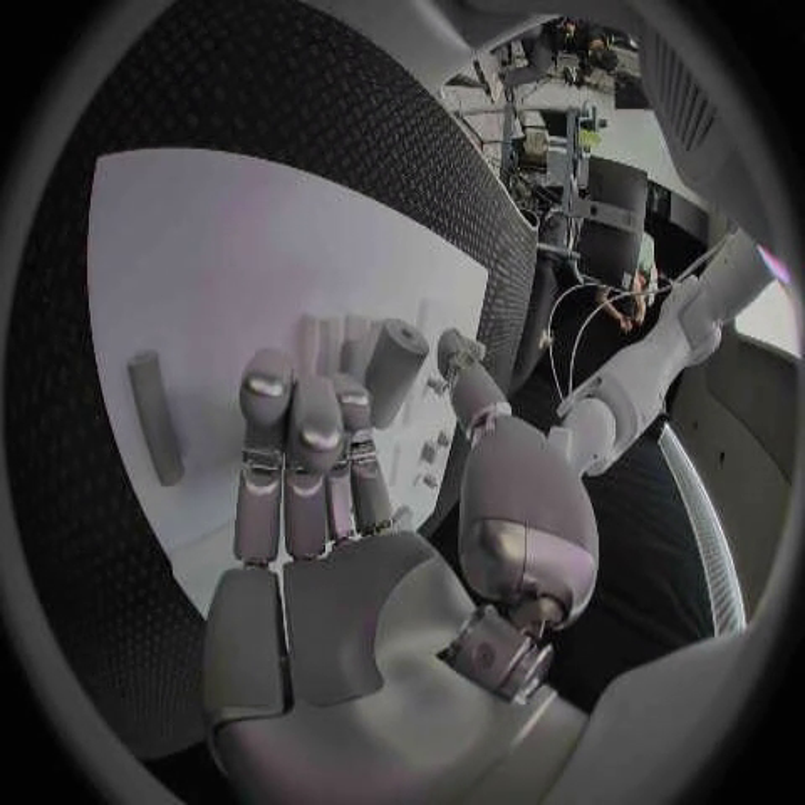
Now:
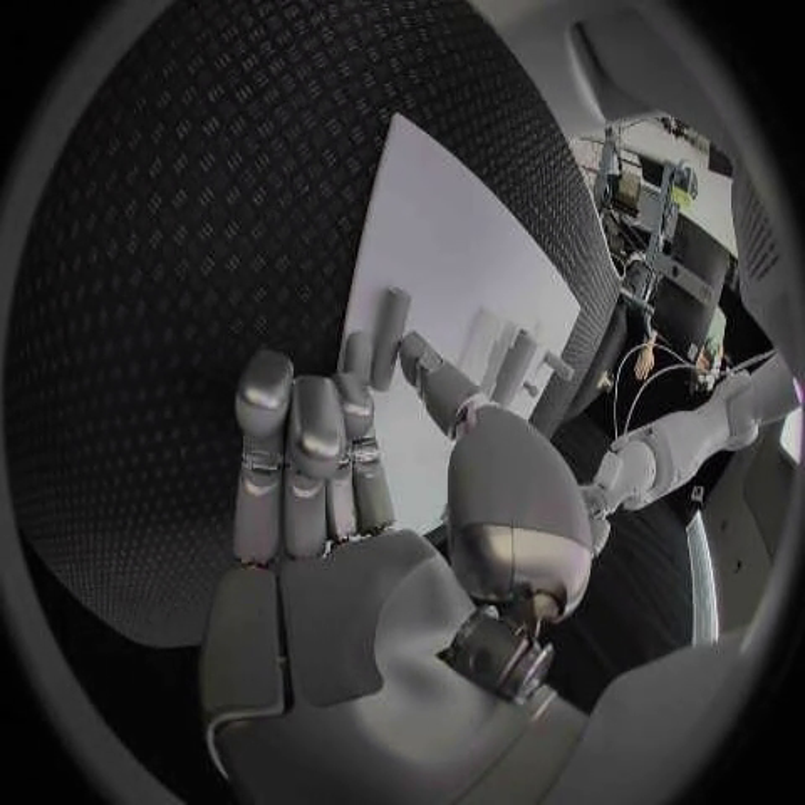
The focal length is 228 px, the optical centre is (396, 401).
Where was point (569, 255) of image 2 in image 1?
[454, 210]
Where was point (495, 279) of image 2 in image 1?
[319, 271]
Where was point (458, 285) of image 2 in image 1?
[251, 305]
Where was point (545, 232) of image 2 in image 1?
[400, 185]
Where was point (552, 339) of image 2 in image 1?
[459, 317]
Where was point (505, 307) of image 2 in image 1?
[355, 302]
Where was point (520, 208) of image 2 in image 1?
[339, 164]
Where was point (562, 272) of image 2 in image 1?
[449, 233]
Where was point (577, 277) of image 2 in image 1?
[476, 235]
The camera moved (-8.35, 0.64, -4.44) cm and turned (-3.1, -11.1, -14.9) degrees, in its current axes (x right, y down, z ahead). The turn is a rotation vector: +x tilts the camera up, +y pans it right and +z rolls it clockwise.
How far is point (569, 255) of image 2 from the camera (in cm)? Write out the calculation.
In image 1: (454, 210)
Lens distortion: too large to triangulate
Depth ≈ 21.3 cm
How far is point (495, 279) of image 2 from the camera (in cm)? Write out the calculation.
In image 1: (319, 271)
Lens distortion: too large to triangulate
Depth ≈ 16.3 cm
